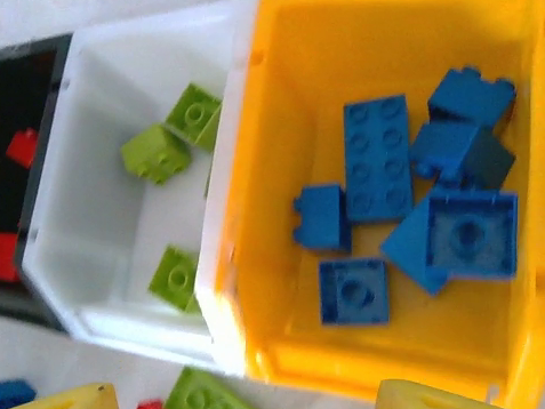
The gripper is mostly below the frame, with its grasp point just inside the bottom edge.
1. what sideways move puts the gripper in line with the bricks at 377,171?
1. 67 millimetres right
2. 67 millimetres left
1. 67 millimetres right
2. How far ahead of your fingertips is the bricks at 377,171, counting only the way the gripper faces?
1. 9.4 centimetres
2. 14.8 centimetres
2. 14.8 centimetres
